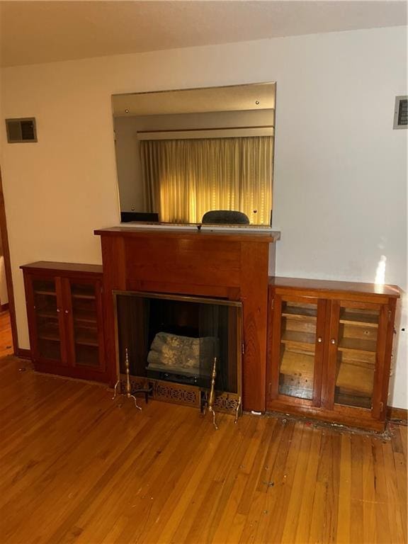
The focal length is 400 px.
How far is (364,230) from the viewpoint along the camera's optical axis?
247 centimetres

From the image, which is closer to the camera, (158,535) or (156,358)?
(158,535)

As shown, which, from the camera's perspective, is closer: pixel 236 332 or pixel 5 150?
pixel 236 332

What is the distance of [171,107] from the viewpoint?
2688 mm

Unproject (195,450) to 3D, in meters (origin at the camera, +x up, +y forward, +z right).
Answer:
(-1.04, 2.30, -0.05)

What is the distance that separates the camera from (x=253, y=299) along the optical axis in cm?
253

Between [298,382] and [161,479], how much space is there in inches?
41.4

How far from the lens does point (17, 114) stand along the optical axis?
313cm

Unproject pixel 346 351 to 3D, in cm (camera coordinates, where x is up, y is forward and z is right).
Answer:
(-50, 246, 88)

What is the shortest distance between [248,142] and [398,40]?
0.98 m

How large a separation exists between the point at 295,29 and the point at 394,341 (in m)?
1.94

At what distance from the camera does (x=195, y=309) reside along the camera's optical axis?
276 centimetres

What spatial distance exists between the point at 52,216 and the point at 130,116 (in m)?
1.04

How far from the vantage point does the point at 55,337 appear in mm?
3205

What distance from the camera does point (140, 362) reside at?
2.87 metres

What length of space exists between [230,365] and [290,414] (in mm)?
512

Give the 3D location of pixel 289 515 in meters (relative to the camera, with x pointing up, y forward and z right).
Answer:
(-1.14, 1.86, 0.40)

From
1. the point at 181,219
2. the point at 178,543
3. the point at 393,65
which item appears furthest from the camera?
the point at 181,219

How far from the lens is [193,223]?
109 inches

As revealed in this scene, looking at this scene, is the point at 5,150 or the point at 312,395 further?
the point at 5,150

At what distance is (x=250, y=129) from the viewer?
2.54 meters

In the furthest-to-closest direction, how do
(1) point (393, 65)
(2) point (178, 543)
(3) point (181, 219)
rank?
(3) point (181, 219) > (1) point (393, 65) > (2) point (178, 543)

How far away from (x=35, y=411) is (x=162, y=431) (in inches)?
36.6
